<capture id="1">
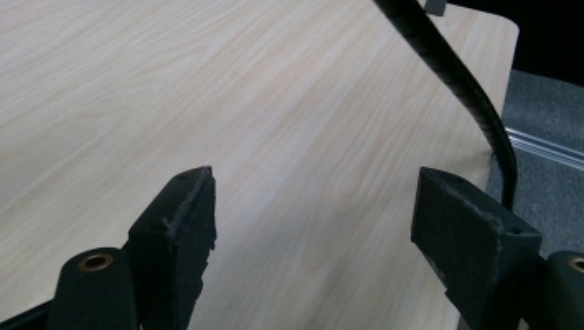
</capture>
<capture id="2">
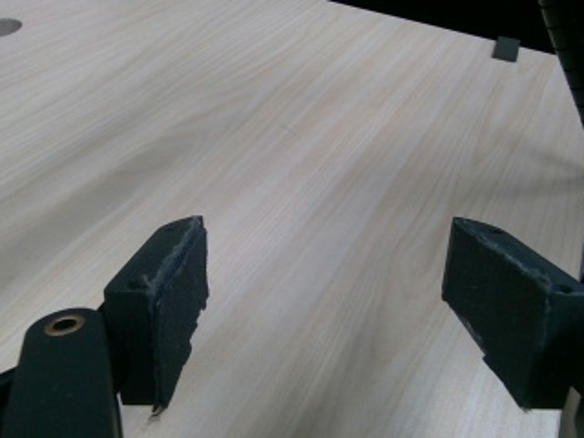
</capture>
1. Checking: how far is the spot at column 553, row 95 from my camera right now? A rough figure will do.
The camera is 12 in from the spot at column 553, row 95.
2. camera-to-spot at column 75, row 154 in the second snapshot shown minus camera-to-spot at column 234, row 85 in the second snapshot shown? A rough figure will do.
My estimate is -2 in.
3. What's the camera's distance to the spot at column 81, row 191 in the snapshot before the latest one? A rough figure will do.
8 in or so.
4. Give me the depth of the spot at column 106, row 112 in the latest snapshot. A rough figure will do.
Roughly 11 in from the viewpoint.
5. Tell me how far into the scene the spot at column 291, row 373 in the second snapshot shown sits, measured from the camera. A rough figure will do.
The spot at column 291, row 373 in the second snapshot shown sits about 6 in away.
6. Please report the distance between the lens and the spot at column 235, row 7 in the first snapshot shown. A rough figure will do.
14 in from the camera.
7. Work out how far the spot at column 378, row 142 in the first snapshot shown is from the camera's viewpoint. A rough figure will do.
9 in.
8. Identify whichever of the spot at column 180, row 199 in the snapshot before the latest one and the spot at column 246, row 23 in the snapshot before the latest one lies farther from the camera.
The more distant is the spot at column 246, row 23 in the snapshot before the latest one.
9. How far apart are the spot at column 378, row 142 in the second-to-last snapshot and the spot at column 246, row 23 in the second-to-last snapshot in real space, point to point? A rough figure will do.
Approximately 7 in.
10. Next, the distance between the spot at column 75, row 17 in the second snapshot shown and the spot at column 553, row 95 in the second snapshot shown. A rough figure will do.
approx 18 in
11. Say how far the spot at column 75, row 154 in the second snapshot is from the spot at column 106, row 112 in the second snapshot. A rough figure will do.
About 2 in, straight-line.
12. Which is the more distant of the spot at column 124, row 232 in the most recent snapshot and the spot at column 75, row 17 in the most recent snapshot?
I think the spot at column 75, row 17 in the most recent snapshot.
